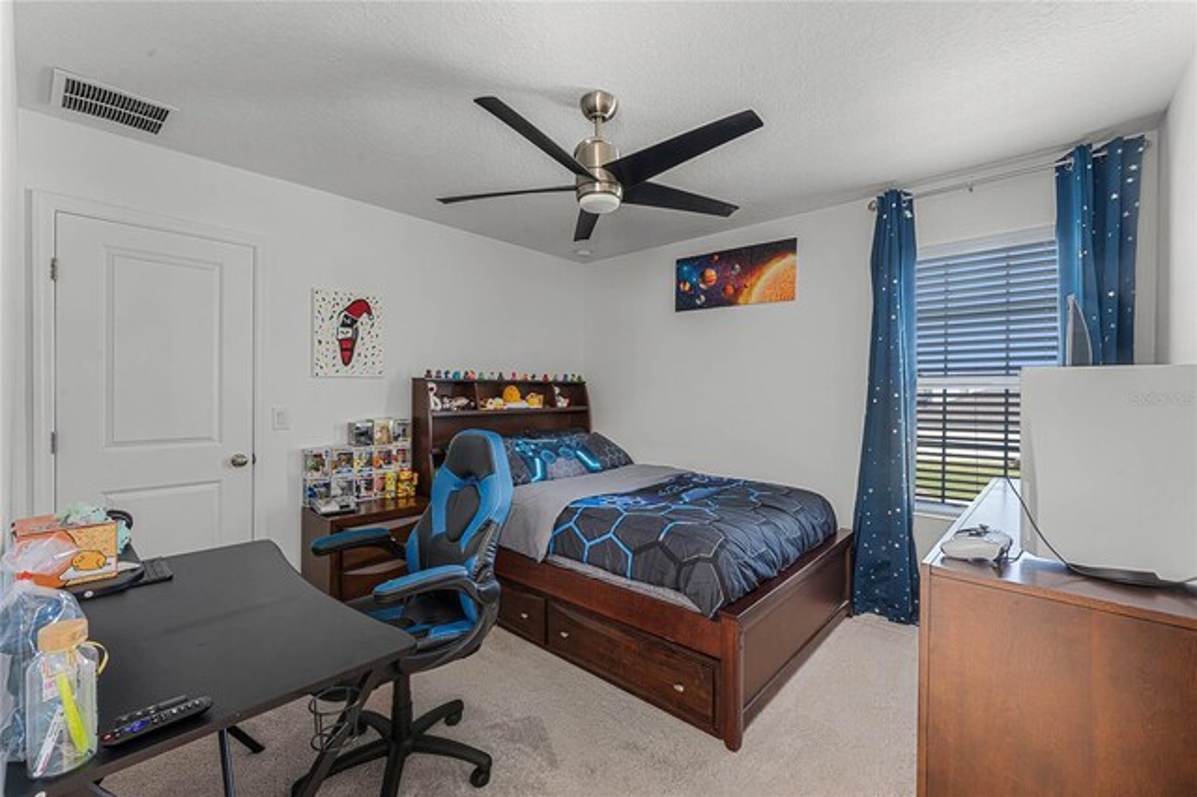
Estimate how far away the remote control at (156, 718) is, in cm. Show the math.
Opposite edges: (99, 739), (210, 698)
Physical size across the view ≈ 20.5 cm
Size in pixels = √((210 - 99)² + (739 - 698)²) = 118 px
Focal length ≈ 530 px
Distance = focal length × physical size / size in pixels = 530 × 20.5 / 118 = 92.1 cm
